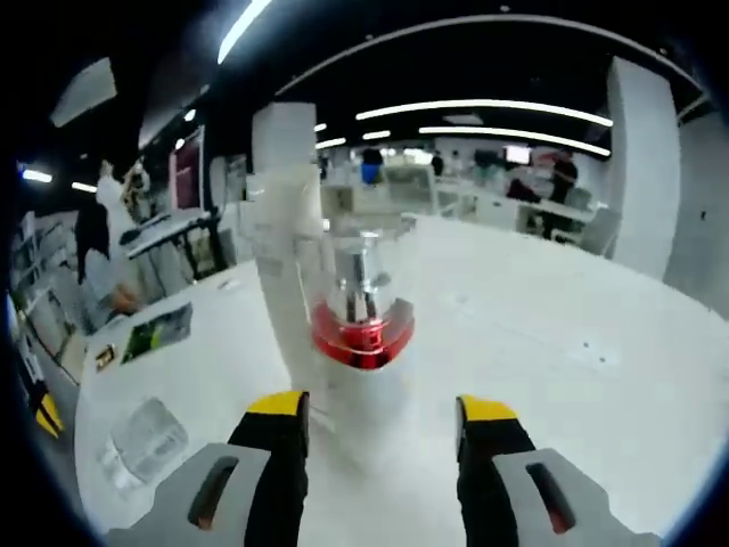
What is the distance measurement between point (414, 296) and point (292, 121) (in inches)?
173.57

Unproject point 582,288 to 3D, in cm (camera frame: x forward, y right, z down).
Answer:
(37.2, 42.3, 0.9)

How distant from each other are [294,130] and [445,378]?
453.5cm

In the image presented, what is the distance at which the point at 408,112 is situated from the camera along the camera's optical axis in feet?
12.187

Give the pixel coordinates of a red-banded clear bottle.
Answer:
[358,303]

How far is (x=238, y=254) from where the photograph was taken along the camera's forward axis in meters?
1.682

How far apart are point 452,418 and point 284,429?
0.161 meters

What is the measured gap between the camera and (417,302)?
35.5cm

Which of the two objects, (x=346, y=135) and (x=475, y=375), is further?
(x=346, y=135)

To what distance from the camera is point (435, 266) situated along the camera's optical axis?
0.477 metres

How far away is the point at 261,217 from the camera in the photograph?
4.18 inches

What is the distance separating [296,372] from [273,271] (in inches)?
2.96

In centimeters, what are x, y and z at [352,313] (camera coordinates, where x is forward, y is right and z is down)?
(8.7, -1.0, 1.1)

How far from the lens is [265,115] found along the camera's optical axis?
9.993ft

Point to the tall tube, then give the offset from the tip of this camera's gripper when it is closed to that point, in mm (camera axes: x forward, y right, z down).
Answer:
(289,239), offset (-28, -51, -75)

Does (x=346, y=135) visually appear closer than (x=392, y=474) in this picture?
No

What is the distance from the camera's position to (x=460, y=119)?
11.437 ft

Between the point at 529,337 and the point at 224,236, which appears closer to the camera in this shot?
the point at 529,337

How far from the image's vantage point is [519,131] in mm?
3136
